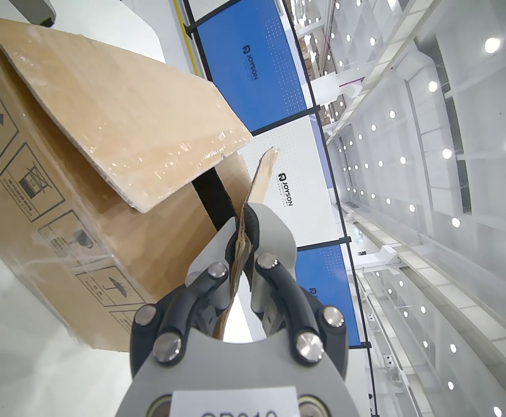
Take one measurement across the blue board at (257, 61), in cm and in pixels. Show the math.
Physical size: about 94.8 cm
Endpoints: (212, 77), (290, 51)
Apparent size = sqrt((290 - 212)^2 + (77 - 51)^2) = 82 px
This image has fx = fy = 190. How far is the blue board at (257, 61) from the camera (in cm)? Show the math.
Depth = focal length * physical size / apparent size = 190 * 94.8 / 82 = 219.7 cm
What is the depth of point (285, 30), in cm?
189.8
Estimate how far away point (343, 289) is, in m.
2.33
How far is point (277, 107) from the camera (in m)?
2.12
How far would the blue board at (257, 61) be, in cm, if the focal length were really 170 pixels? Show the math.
Depth = focal length * physical size / apparent size = 170 * 94.8 / 82 = 196.5 cm
